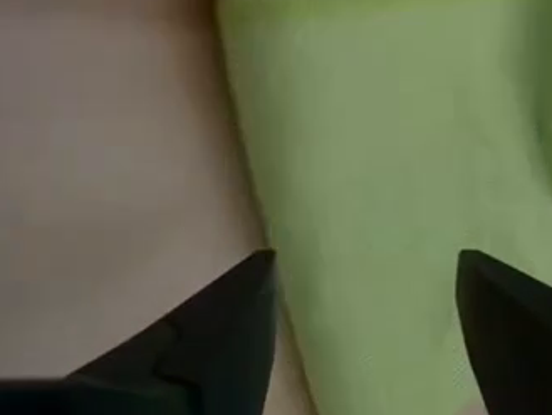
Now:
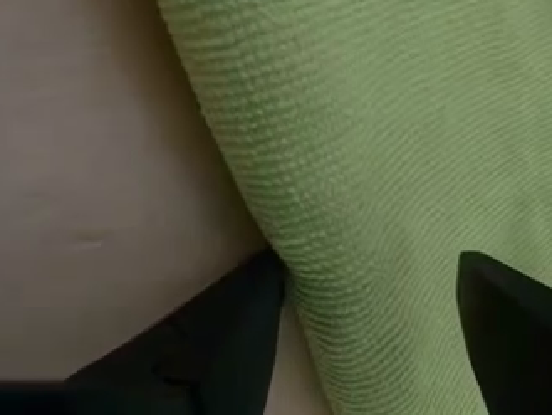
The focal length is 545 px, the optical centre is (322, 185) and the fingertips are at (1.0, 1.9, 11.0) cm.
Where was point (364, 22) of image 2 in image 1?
[367, 81]
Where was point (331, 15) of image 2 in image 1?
[344, 73]
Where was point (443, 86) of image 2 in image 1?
[422, 133]
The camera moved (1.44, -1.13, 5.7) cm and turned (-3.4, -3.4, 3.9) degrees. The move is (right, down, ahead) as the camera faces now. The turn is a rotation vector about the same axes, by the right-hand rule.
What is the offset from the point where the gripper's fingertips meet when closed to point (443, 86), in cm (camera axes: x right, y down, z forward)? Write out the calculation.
Match in image 1: (422, 133)
Lens distortion: small
Corrected for the turn = (422, 133) rotated by (3.4, 3.4, -3.9) degrees = (452, 91)
Parallax in x = 452 - 443 = 9 px, too small to triangulate
Estimated depth ≈ 13.1 cm
Right of the camera = (x - centre x) × depth / focal length = (443 - 322) × 13.1 / 545 = 2.9 cm
Down from the camera = (y - centre y) × depth / focal length = (86 - 185) × 13.1 / 545 = -2.4 cm
From the fingertips = (right, down, depth) - fingertips = (2.9, -2.4, 13.1) - (1.0, 1.9, 11.0) = (1.9, -4.3, 2.1) cm
Between the fingers? no
